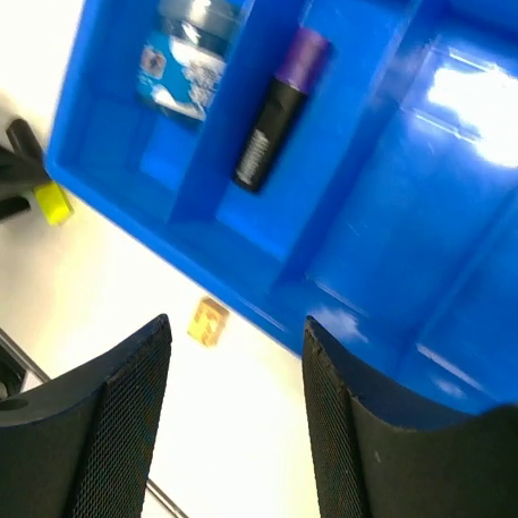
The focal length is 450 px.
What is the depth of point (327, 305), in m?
0.278
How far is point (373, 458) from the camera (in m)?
0.059
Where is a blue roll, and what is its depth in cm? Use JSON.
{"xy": [184, 52], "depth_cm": 25.0}
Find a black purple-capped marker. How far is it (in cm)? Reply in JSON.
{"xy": [274, 117], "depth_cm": 28.0}
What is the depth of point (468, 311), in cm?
26.0
